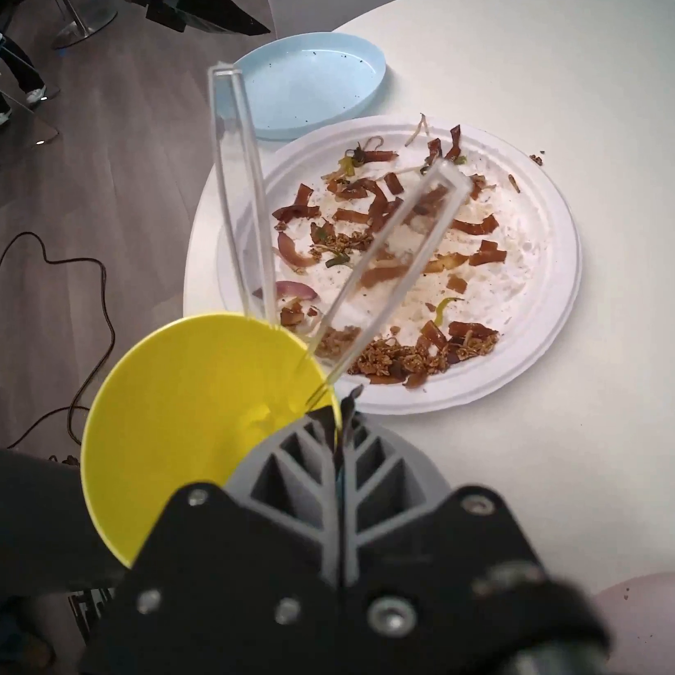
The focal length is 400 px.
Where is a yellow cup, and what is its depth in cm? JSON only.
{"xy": [211, 383], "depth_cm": 15.8}
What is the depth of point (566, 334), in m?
0.250
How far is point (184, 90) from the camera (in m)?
1.881
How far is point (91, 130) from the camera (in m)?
1.867
